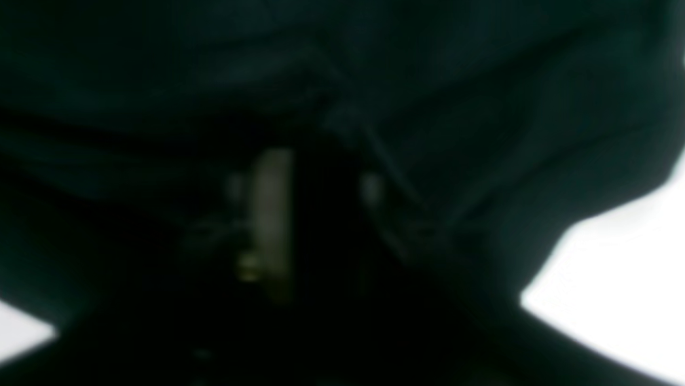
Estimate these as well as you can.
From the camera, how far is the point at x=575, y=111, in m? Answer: 0.137 metres.
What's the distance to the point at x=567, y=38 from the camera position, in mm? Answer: 133 millimetres.
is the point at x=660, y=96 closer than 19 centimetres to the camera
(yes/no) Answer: Yes.
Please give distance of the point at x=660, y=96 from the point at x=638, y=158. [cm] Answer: 2.2 centimetres.
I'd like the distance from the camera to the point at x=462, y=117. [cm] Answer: 13.5 centimetres.
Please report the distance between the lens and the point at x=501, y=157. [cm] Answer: 13.7 centimetres.
